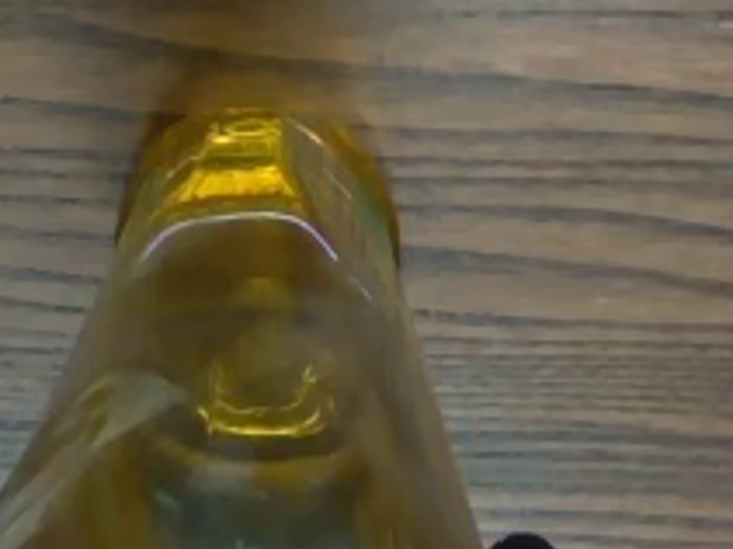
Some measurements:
Between pixel (x=248, y=43) and pixel (x=602, y=470), the lens is nearest to pixel (x=248, y=43).
The estimated distance from pixel (x=67, y=168) to pixel (x=477, y=286) is 2.8 in.
Pixel (x=67, y=168) lies at roughly 7.2 in from the camera.
